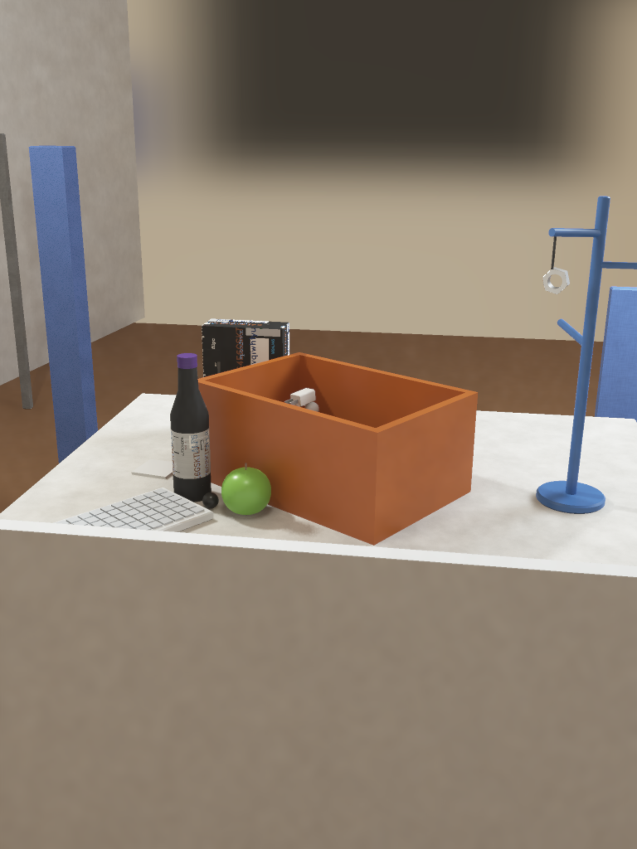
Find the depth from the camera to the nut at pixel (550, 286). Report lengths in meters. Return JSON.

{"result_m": 1.21}

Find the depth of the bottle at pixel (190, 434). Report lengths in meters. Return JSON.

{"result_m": 1.32}

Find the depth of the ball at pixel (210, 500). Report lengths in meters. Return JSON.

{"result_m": 1.32}

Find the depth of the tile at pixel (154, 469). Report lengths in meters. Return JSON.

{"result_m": 1.47}

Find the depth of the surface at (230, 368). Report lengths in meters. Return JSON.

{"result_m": 1.60}

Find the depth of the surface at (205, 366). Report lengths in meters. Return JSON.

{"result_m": 1.60}

